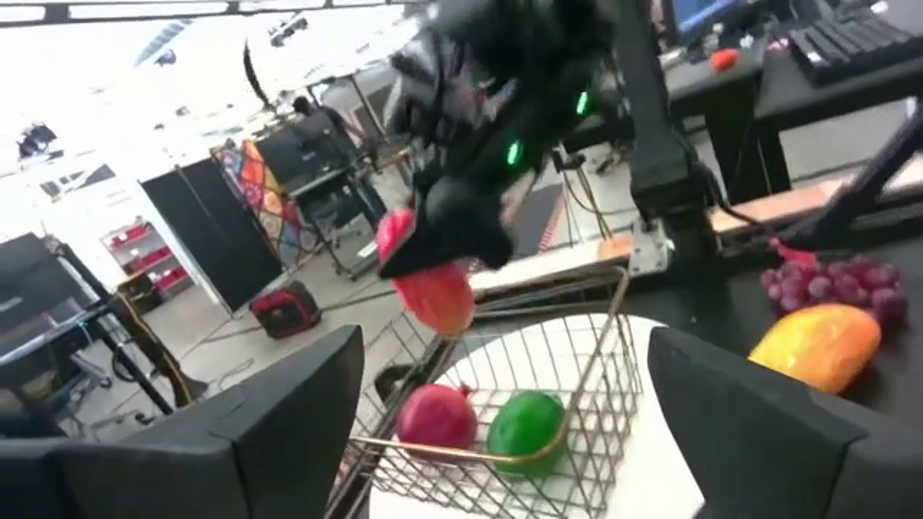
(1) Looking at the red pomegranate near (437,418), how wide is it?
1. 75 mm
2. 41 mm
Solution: 1
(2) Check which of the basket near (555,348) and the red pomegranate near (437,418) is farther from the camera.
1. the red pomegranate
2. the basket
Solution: 2
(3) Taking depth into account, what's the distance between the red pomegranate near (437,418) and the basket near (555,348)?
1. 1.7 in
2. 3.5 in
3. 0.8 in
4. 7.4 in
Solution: 4
